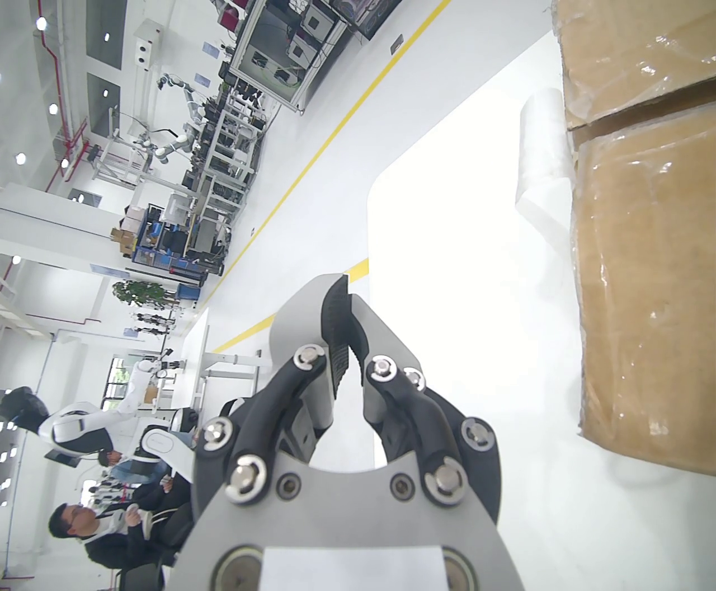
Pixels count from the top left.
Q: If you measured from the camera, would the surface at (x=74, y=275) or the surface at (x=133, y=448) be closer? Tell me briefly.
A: The surface at (x=133, y=448), by the look of it.
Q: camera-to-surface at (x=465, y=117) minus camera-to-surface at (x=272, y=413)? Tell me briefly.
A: By about 0.31 metres.
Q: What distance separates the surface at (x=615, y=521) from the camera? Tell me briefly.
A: Looks like 0.18 metres.
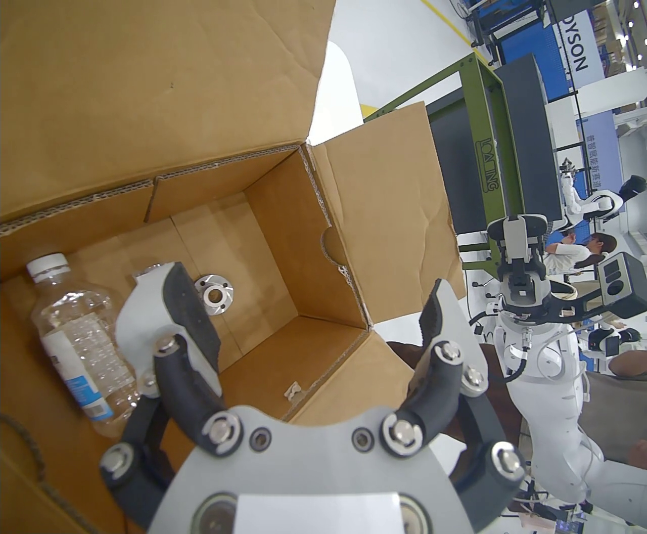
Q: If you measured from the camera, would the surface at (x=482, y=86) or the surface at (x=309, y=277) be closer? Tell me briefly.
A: The surface at (x=309, y=277), by the look of it.
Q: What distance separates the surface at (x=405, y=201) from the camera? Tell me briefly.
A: Looks like 0.26 metres.
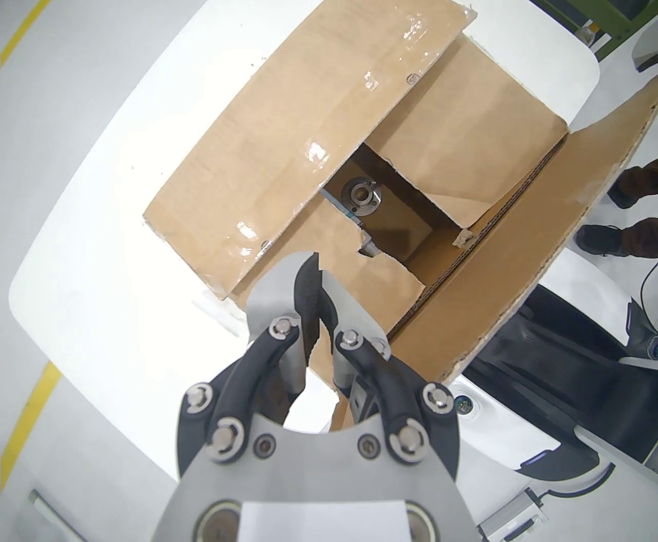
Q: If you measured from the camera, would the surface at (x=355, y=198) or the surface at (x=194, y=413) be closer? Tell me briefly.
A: The surface at (x=194, y=413), by the look of it.
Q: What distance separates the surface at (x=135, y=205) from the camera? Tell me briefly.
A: Looks like 0.39 metres.
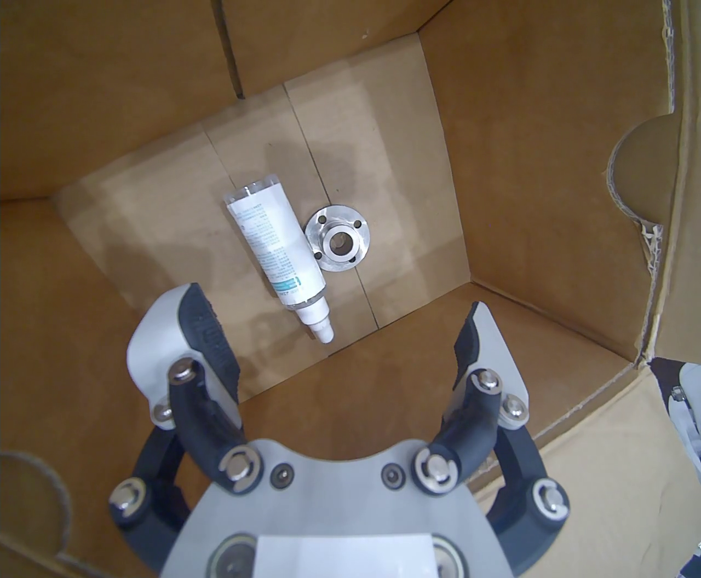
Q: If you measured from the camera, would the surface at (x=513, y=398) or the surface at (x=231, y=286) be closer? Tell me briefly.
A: The surface at (x=513, y=398), by the look of it.
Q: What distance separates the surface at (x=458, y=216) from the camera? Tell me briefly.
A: Looks like 0.25 metres.
